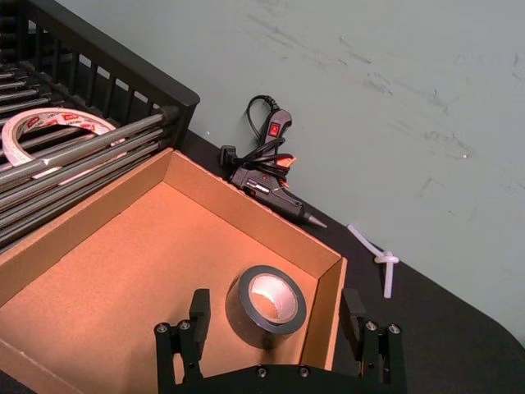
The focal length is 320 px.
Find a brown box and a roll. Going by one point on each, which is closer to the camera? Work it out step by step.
Brown box: pixel (116, 268), depth ≈ 24.0 cm
Roll: pixel (265, 301), depth ≈ 27.5 cm
Compare the depths: 24.0 < 27.5
Closer to the camera: brown box
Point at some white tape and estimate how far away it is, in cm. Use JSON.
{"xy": [28, 121], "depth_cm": 27.8}
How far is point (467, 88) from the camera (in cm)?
30.6
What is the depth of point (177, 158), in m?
0.315
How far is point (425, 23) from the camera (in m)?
0.293
